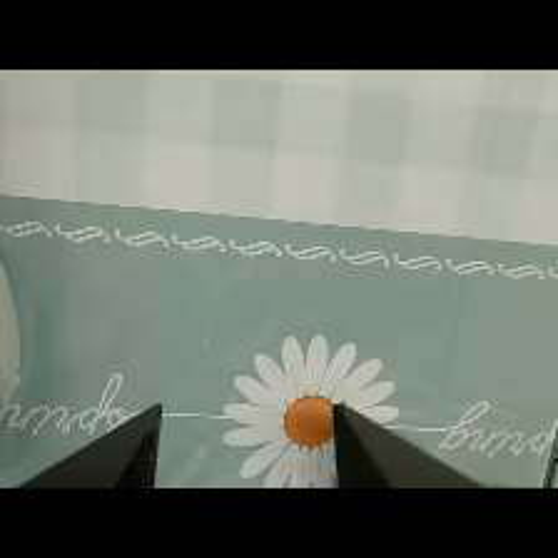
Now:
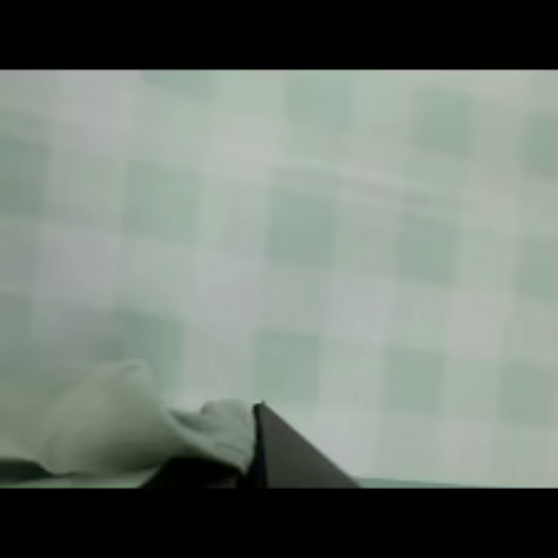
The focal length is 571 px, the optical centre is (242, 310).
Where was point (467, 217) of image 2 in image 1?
out of view
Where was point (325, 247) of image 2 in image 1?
out of view
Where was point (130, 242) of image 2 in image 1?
out of view
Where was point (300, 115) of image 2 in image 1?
out of view
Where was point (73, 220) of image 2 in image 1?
out of view
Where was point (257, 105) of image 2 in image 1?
out of view
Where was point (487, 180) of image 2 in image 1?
out of view
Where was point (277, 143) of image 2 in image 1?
out of view
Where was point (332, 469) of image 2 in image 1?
on the gripper
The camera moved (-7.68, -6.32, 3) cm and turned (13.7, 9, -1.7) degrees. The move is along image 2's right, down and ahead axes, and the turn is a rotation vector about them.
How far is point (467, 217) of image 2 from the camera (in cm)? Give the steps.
Same point in image 1: out of view, so can't triangulate
Estimated depth ≈ 36.3 cm
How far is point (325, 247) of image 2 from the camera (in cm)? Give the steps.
Same point in image 1: out of view, so can't triangulate
Estimated depth ≈ 34.0 cm
